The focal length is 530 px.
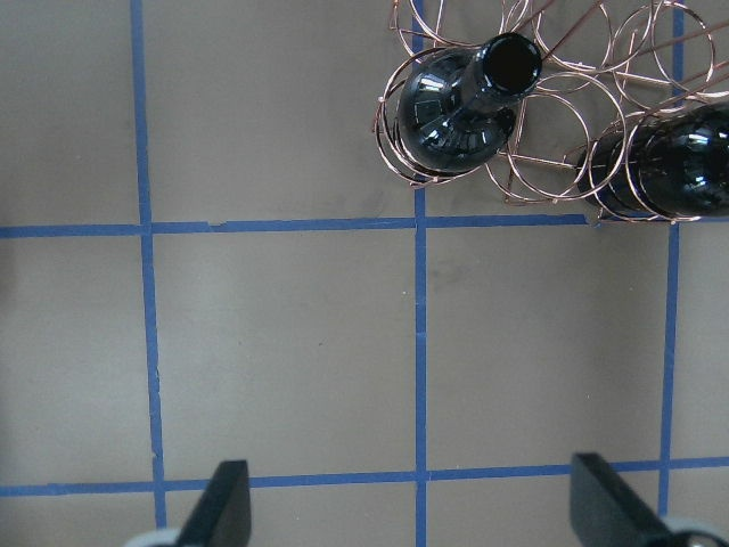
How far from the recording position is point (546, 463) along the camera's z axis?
50.3cm

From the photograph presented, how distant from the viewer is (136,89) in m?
0.454

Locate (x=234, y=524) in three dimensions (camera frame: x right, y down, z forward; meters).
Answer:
(-0.034, 0.062, 0.128)

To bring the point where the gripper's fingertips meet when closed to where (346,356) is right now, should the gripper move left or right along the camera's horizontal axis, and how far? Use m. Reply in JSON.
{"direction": "left", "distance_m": 0.033}

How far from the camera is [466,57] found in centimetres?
29.9

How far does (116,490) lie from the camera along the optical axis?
1.596ft

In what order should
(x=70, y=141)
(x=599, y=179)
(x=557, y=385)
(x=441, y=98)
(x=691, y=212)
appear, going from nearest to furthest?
(x=441, y=98) → (x=691, y=212) → (x=599, y=179) → (x=70, y=141) → (x=557, y=385)

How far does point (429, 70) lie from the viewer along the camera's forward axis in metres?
0.303

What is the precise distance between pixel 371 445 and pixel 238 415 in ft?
0.416

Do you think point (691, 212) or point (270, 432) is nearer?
point (691, 212)

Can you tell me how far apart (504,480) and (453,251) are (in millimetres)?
225

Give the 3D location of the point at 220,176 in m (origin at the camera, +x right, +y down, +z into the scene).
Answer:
(-0.133, -0.083, 0.464)

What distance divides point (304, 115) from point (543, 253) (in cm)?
24.9

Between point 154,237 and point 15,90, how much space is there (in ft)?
0.558

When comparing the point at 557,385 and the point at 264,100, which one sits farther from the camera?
the point at 557,385

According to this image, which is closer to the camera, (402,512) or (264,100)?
(264,100)

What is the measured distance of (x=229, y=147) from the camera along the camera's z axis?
46.2cm

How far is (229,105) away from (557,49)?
0.295 metres

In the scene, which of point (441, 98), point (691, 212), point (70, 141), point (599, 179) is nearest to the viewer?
point (441, 98)

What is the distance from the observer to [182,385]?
48.0 cm

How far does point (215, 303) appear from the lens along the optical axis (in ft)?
1.557

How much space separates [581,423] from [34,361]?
1.667ft

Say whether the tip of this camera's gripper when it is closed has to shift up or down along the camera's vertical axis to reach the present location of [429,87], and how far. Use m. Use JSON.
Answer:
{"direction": "up", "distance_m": 0.164}

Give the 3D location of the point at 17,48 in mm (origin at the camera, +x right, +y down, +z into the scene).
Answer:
(-302, -189, 446)

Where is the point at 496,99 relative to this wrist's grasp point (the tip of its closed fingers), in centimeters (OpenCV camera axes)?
(4.3, -13.4, 6.9)

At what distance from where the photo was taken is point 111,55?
45.0 cm

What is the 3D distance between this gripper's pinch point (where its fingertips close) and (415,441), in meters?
0.352
